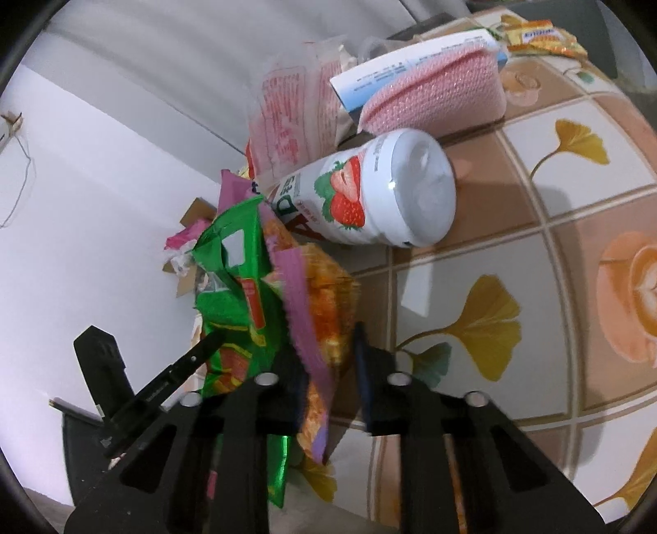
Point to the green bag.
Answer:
(234, 296)

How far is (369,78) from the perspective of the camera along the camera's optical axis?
0.140 m

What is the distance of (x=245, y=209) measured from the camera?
0.457 ft

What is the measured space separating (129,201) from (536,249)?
1783mm

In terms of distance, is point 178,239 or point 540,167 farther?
point 178,239

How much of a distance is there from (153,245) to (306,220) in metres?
1.584

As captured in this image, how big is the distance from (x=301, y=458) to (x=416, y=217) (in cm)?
20.0

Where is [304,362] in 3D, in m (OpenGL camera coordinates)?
(-0.013, -0.038, -0.094)

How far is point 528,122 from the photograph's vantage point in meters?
0.138

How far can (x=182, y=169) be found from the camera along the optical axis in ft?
3.259

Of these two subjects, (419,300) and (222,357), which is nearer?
(419,300)

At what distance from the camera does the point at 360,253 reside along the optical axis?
0.214 m

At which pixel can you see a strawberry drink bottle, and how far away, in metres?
[382, 197], 0.123 metres

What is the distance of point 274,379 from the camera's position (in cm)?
7.8

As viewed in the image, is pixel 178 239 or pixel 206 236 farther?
pixel 178 239

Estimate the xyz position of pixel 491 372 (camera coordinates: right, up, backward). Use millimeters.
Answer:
(86, -58, -110)

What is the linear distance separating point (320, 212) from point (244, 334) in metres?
0.132

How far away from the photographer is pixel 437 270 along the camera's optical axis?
6.31 inches

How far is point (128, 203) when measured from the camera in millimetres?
1126
